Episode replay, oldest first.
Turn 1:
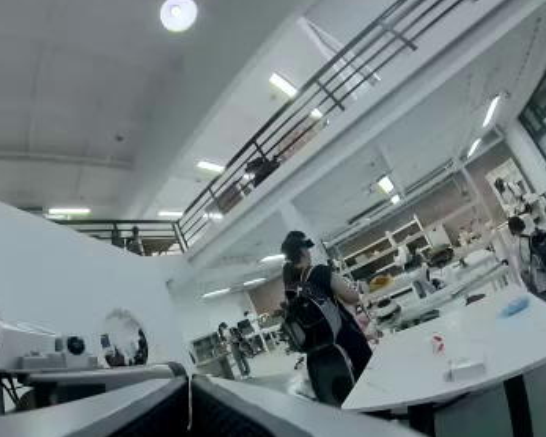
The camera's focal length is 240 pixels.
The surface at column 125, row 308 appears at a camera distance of 1.7 m.
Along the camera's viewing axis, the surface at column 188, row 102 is 4.6 m out.
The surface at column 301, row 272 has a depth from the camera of 1.6 m.
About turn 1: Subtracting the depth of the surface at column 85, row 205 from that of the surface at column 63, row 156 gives -1.4 m.
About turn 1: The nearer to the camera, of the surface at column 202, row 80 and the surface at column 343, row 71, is the surface at column 343, row 71.
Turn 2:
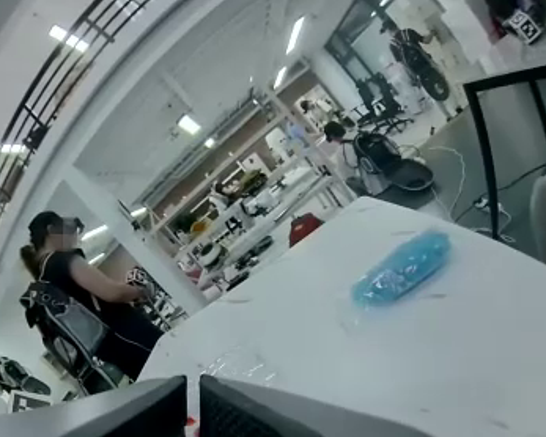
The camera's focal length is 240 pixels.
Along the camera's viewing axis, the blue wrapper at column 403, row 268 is 0.3 m out.
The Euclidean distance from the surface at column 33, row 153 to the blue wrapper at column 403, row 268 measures 3.8 m.
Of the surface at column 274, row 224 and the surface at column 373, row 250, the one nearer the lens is the surface at column 373, row 250.
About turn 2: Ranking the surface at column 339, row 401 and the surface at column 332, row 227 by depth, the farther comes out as the surface at column 332, row 227.
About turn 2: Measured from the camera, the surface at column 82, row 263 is 0.7 m away.
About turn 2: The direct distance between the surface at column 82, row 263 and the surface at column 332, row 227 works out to 0.9 m.
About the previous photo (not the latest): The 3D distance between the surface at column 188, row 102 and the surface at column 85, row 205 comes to 4.2 m.
